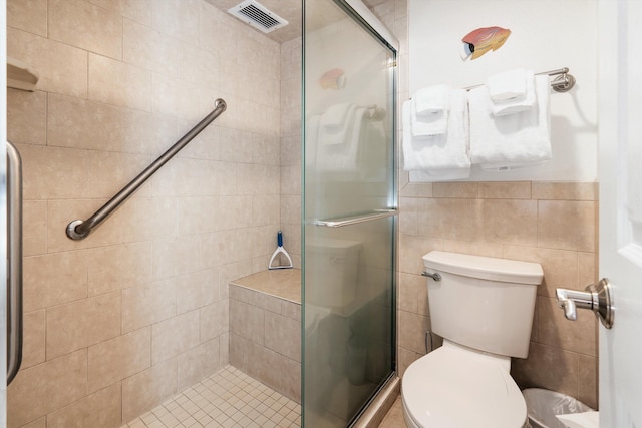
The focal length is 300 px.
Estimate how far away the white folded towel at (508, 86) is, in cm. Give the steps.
Edge pixels: (487, 81), (531, 74)
Real size ≈ 17.1 cm
Size in pixels = √((531 − 487)² + (81 − 74)²) = 45 px
Distance = focal length × real size ÷ size in pixels = 300 × 17.1 ÷ 45 = 114.0 cm
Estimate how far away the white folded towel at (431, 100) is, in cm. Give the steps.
Edge pixels: (411, 99), (448, 99)
Real size ≈ 16.1 cm
Size in pixels = 448 − 411 = 37 px
Distance = focal length × real size ÷ size in pixels = 300 × 16.1 ÷ 37 = 130.5 cm
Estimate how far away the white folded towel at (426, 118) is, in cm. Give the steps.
Edge pixels: (410, 117), (448, 117)
Real size ≈ 16.4 cm
Size in pixels = 448 − 410 = 38 px
Distance = focal length × real size ÷ size in pixels = 300 × 16.4 ÷ 38 = 129.5 cm
